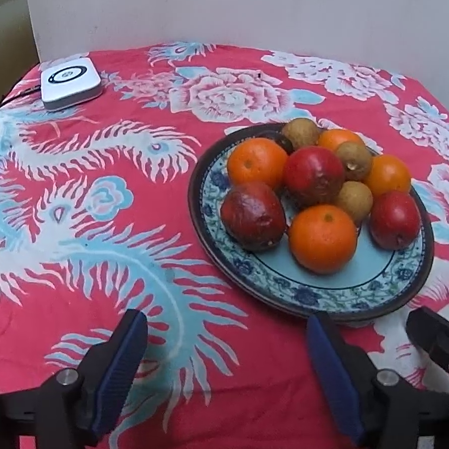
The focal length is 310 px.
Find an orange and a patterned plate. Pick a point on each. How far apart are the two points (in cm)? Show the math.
Orange: at (323, 236), depth: about 13.3 cm
Patterned plate: at (378, 281), depth: about 14.5 cm
Difference in the image plane: about 4.3 cm
Depth difference = 14.5 - 13.3 = 1.2 cm
Total distance = sqrt(difference in the image plane^2 + depth difference^2) = sqrt(4.3^2 + 1.2^2) = 4.5 cm
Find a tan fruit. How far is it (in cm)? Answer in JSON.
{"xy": [353, 199], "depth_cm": 15.9}
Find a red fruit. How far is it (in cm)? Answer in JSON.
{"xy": [395, 220], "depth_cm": 14.3}
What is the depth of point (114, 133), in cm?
21.2
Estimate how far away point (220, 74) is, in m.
0.285
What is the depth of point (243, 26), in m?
0.316
